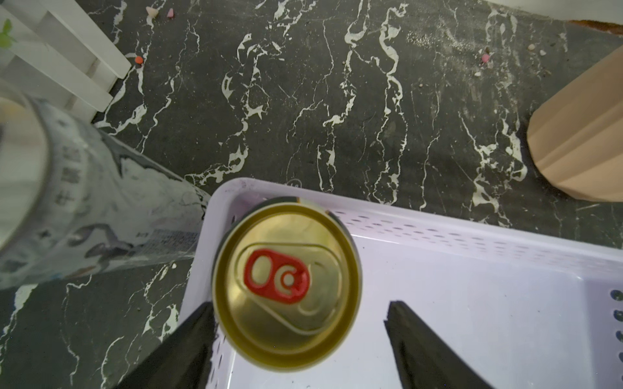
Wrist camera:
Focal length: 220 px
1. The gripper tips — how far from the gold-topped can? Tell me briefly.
Distance from the claw tips to the gold-topped can is estimated at 25 mm.
